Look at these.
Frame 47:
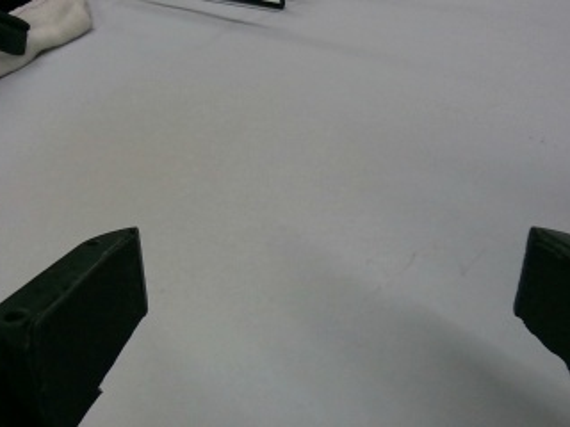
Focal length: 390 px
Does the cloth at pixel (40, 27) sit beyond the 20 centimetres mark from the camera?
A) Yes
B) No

A) Yes

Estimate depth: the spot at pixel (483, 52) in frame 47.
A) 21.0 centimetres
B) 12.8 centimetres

A) 21.0 centimetres

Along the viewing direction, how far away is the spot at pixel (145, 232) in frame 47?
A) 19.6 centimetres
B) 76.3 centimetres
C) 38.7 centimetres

A) 19.6 centimetres

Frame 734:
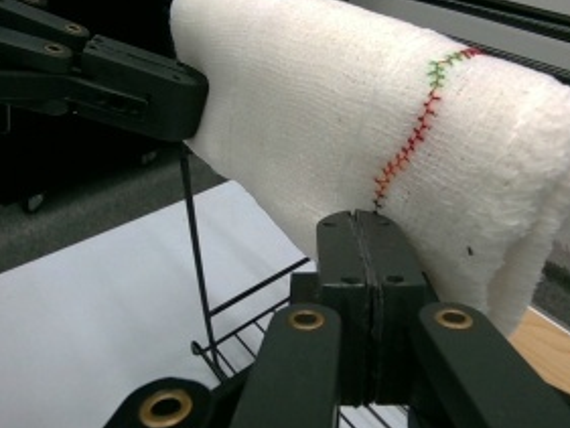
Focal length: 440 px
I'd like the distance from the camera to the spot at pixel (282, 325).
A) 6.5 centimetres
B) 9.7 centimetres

A) 6.5 centimetres

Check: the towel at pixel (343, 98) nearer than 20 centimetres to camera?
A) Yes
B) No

A) Yes

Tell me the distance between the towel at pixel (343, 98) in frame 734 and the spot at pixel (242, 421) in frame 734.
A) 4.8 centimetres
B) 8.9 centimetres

B) 8.9 centimetres

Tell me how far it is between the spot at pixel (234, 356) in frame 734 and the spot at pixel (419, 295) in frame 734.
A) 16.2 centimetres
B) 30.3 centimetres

B) 30.3 centimetres

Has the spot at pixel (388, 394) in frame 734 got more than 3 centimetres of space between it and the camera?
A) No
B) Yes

B) Yes

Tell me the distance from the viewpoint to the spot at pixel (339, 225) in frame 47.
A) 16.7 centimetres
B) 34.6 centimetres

A) 16.7 centimetres

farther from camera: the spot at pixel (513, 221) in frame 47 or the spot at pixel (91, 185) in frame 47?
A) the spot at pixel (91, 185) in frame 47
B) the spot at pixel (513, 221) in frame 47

A) the spot at pixel (91, 185) in frame 47

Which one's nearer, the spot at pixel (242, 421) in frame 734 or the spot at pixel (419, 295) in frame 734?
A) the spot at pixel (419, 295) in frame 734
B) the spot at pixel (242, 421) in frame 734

B) the spot at pixel (242, 421) in frame 734

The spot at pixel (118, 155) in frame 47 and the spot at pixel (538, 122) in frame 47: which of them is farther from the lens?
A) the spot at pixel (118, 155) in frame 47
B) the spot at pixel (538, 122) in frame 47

A) the spot at pixel (118, 155) in frame 47

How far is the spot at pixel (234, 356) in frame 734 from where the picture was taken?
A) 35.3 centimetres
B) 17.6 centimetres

A) 35.3 centimetres

